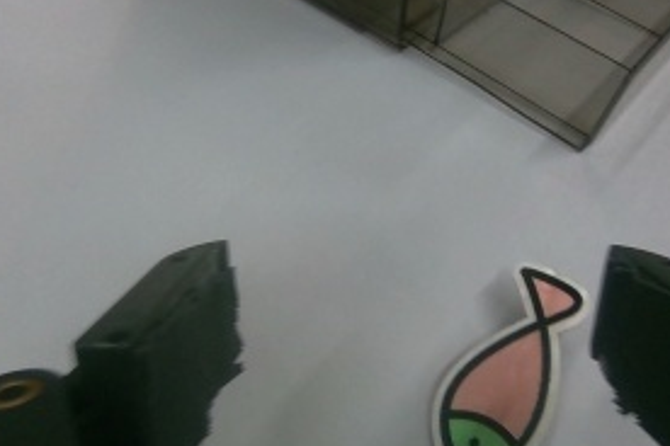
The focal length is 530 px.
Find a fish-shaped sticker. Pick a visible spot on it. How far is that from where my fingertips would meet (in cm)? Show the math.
Where the fingertips would meet: pixel (411, 294), depth ≈ 11.4 cm
Fish-shaped sticker: pixel (501, 386), depth ≈ 12.0 cm
Forward = object depth − fingertip depth = 12.0 − 11.4 = 0.6 cm
Right of the fingertips ≈ 2.1 cm
Down from the fingertips ≈ 2.1 cm
Straight-line distance = √(forward² + right² + down²) = √(0.6² + 2.1² + 2.1²) = 3.0 cm
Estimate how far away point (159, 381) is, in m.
0.067
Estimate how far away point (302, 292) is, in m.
0.138
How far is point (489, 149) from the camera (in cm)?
17.0
